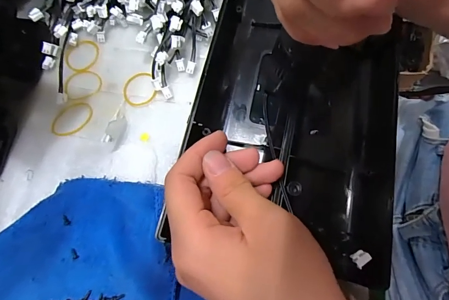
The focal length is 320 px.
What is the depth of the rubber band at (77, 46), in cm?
28.2
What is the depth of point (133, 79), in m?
0.266
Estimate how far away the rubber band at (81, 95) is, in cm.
27.0
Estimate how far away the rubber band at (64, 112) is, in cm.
26.0
